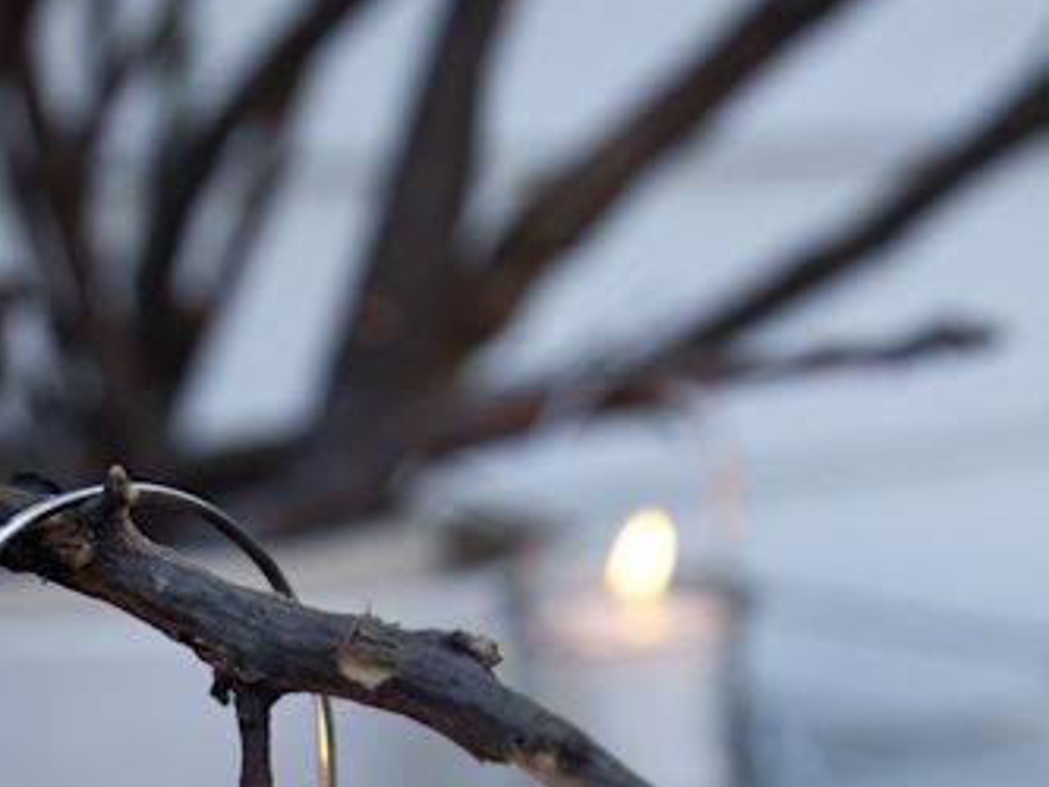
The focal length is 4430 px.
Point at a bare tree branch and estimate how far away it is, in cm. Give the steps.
Location: (533, 407)
Edge pixels: (181, 476), (987, 325)
Size in pixels = sqrt((987 - 181)^2 + (476 - 325)^2) = 820 px
Actual size ≈ 19.1 cm
Distance = focal length * actual size / size in pixels = 4430 * 19.1 / 820 = 103.2 cm
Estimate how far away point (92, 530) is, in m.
0.484
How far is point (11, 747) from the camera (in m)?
0.987
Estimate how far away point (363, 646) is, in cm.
47.6
